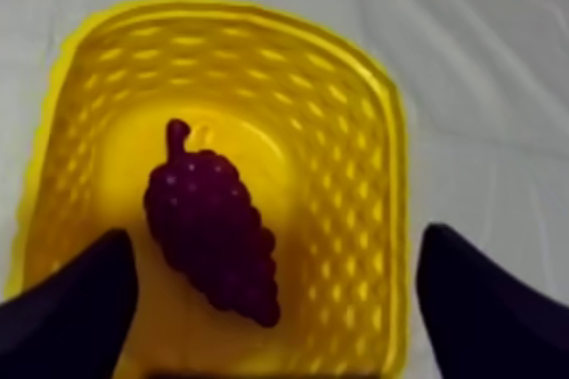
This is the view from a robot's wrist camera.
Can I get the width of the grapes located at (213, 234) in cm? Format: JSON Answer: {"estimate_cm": 6.8}
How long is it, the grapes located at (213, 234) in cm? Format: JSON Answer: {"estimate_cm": 12.8}
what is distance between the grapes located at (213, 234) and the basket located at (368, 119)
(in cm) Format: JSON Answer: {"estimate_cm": 11.9}
